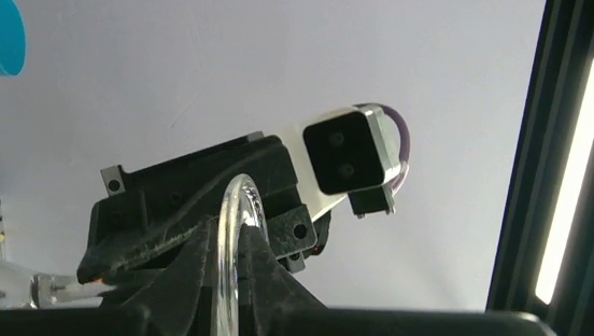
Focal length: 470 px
depth of point (118,22) -> Approximately 27.6 in.
Judging from the image, how far is point (565,317) from point (188,289)? -> About 105.9 in, straight-line.
Point (541,224) is how far from point (463,58)? -> About 79.6 in.
At what distance from the camera does point (541,224) appear? -> 100.1 in, roughly.
Distance of point (46,187) from the lens? -> Around 29.4 in.
distance from camera to point (188,289)? -> Maybe 3.3 in.
